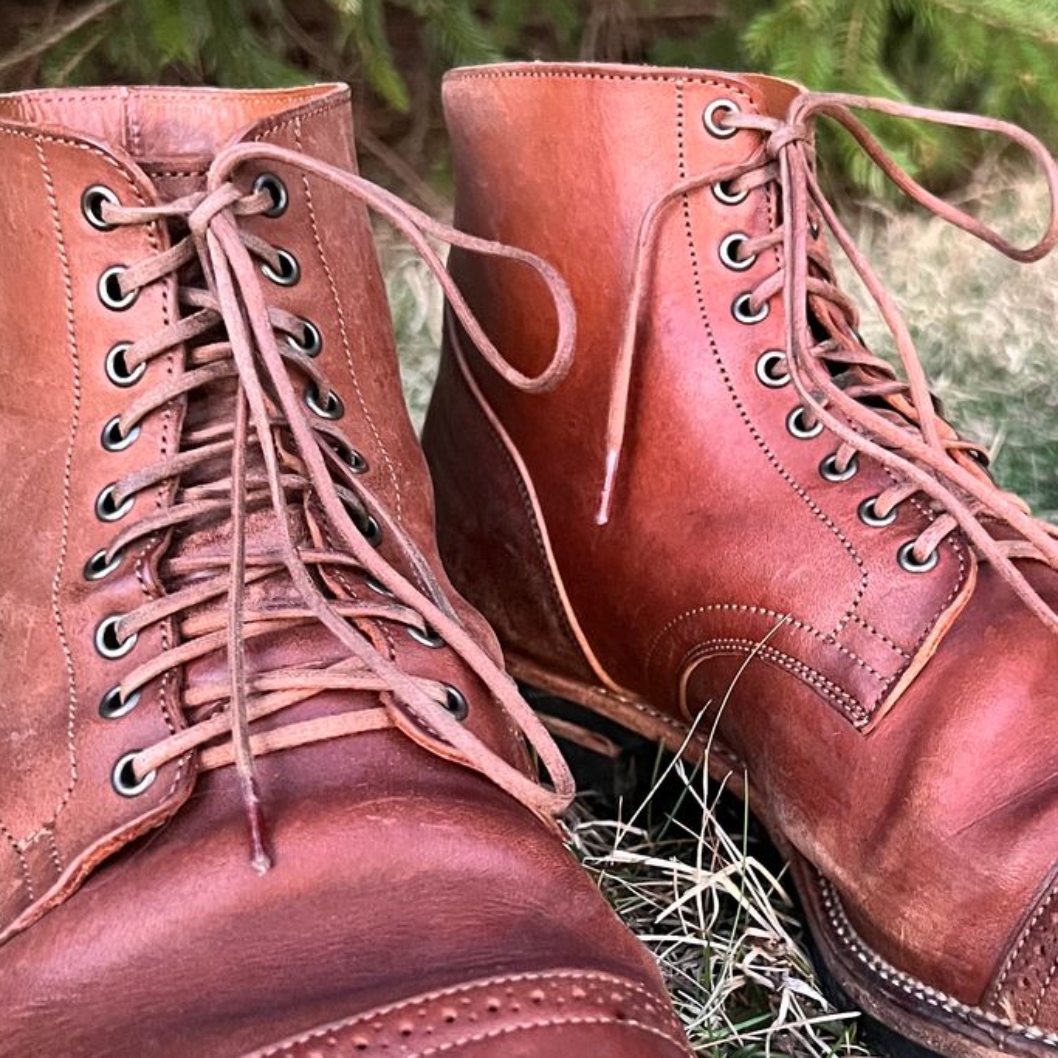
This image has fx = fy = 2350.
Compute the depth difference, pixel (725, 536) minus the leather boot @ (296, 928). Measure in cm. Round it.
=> 11 centimeters
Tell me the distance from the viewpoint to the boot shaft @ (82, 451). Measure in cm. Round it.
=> 40 centimeters
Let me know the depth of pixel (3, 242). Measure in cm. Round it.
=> 40 centimeters
